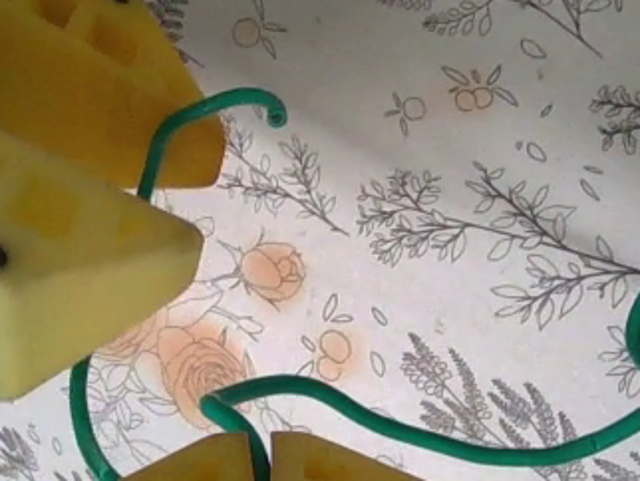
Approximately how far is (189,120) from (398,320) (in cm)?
8.2

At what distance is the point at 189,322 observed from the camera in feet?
0.733

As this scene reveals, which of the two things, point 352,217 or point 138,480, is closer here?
point 138,480

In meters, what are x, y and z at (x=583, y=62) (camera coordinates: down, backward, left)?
(-0.040, -0.175, -0.058)

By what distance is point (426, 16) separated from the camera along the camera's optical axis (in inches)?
7.41

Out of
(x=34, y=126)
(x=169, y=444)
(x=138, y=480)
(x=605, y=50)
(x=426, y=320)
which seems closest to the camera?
(x=138, y=480)

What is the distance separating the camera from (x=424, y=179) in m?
0.192

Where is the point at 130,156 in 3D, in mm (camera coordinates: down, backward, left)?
(-17, -150, 37)

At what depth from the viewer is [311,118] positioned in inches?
7.97

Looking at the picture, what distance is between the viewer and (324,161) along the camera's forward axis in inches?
7.95

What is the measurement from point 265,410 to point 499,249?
0.078m

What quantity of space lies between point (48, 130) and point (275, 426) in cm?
10.7

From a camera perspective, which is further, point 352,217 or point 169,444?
point 169,444

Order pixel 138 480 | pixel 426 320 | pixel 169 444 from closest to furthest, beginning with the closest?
pixel 138 480 → pixel 426 320 → pixel 169 444

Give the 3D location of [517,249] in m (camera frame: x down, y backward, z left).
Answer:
(0.002, -0.185, -0.045)

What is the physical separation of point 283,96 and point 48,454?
140 millimetres

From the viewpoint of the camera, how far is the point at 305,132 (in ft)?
0.668

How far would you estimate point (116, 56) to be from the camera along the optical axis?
146 millimetres

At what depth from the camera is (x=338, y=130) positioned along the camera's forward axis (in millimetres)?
200

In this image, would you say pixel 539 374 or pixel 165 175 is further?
pixel 539 374

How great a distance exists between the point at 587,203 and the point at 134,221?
0.106 metres

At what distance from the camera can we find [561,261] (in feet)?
0.594

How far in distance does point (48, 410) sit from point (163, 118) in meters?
0.143
